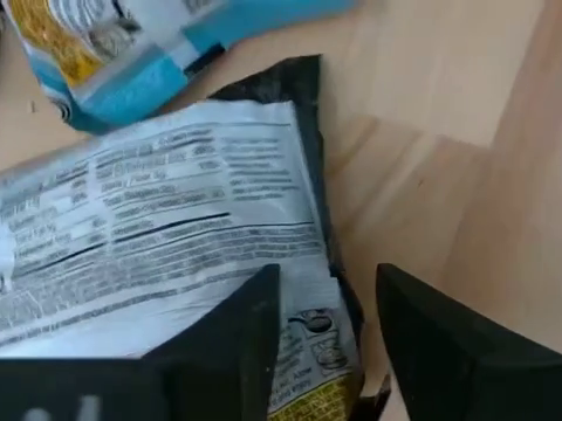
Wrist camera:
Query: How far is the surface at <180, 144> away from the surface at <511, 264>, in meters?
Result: 0.093 meters
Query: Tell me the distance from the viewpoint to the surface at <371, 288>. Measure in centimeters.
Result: 11.1 centimeters
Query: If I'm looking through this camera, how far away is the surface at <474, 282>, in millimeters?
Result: 101 millimeters
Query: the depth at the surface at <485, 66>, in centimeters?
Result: 9.7 centimeters
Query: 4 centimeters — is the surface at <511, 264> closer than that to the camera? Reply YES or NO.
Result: NO
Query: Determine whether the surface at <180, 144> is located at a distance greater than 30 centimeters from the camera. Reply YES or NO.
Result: NO
